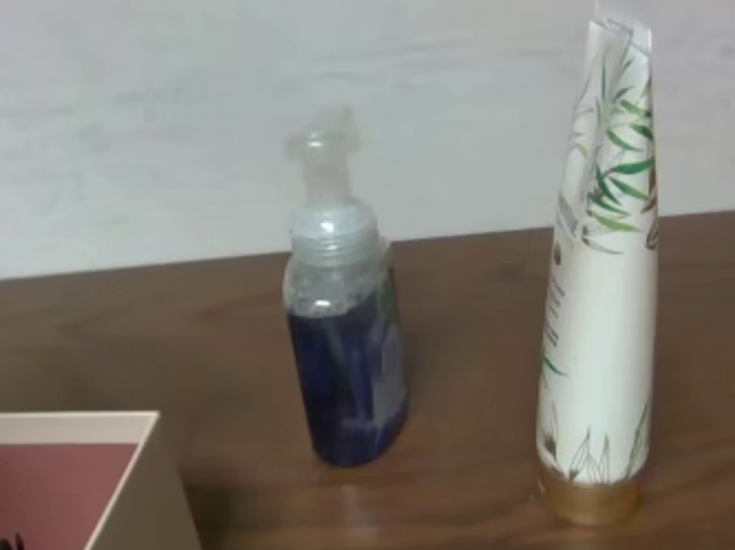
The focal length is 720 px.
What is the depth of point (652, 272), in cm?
26.1
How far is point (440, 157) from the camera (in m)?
0.560
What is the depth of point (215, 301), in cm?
54.9
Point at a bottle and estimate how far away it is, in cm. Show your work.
Location: (341, 290)
Edge pixels: (286, 296), (393, 280)
Apparent span = √((393 − 286)² + (296 − 280)²) = 108 px
Real span ≈ 5.3 cm
Distance = focal length × real span ÷ apparent span = 720 × 5.3 ÷ 108 = 35.3 cm
